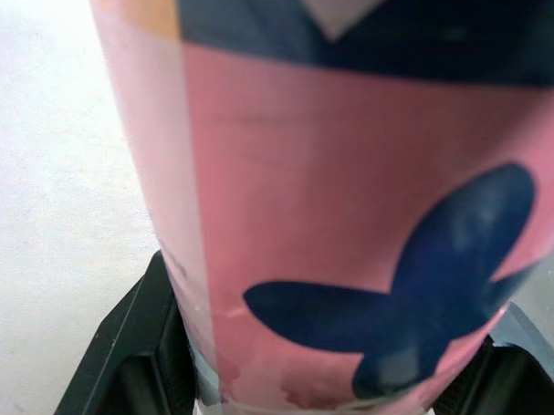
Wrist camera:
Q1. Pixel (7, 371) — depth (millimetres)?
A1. Roughly 96 millimetres from the viewpoint.

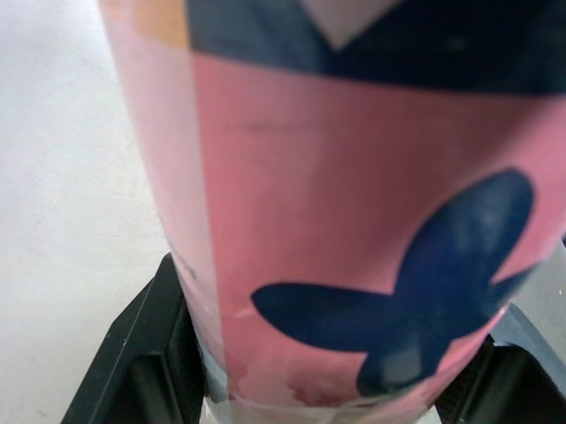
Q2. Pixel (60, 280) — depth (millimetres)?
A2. Roughly 110 millimetres from the viewpoint.

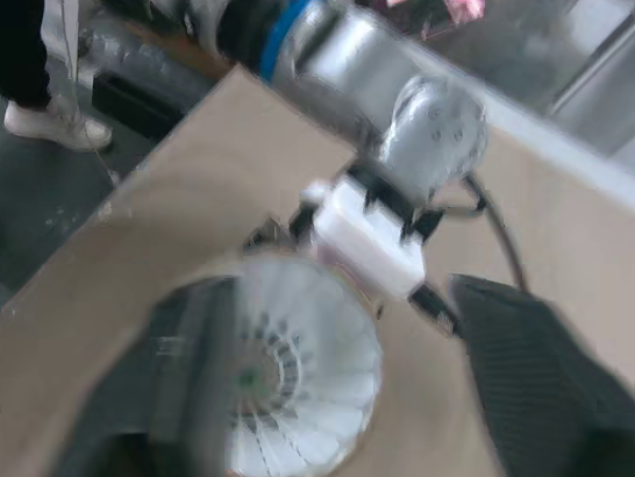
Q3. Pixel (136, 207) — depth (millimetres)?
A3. Roughly 311 millimetres from the viewpoint.

